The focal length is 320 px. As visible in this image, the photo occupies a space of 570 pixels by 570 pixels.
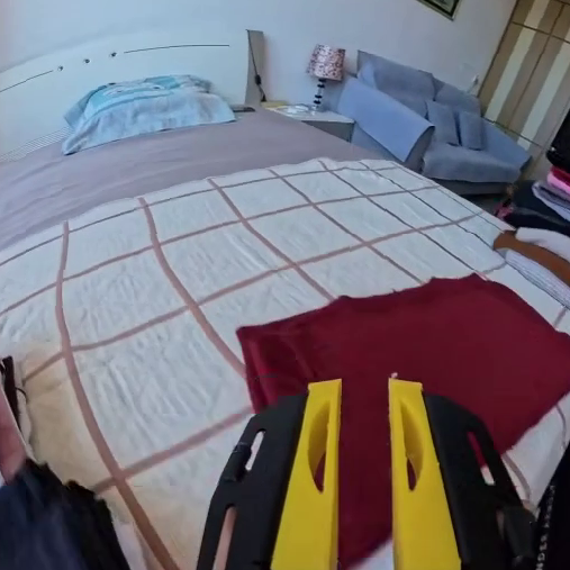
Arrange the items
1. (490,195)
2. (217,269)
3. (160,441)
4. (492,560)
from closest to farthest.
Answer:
(492,560) → (160,441) → (217,269) → (490,195)

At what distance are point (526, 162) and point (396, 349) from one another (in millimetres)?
4015

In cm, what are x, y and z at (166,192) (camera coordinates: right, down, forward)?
(-31.9, -25.9, 84.9)

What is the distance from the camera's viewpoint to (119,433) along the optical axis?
0.321 meters

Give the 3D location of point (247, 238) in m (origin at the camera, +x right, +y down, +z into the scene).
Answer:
(-0.076, -0.095, 0.663)

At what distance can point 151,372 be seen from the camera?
1.284 feet

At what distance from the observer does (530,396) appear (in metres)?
0.379

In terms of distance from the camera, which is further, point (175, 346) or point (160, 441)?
point (175, 346)

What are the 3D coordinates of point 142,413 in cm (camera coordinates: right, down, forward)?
(-17.8, 13.9, 34.4)

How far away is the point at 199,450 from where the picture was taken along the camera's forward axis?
0.309m

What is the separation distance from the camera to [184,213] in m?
0.752

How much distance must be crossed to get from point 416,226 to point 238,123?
48.24 inches

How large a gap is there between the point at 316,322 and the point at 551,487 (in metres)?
0.557

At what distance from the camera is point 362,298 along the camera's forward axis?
0.519 metres

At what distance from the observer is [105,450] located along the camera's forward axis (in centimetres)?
30.3

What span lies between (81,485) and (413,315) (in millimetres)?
525

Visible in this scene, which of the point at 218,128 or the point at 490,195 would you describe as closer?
the point at 218,128

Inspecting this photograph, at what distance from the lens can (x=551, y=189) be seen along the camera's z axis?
587 mm

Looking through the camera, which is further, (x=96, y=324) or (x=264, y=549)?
(x=96, y=324)

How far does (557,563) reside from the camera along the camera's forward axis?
0.738 feet

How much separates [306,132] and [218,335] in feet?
4.588

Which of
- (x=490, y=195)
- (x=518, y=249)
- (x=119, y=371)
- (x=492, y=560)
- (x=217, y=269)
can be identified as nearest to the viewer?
(x=492, y=560)

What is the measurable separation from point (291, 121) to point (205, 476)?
1832mm
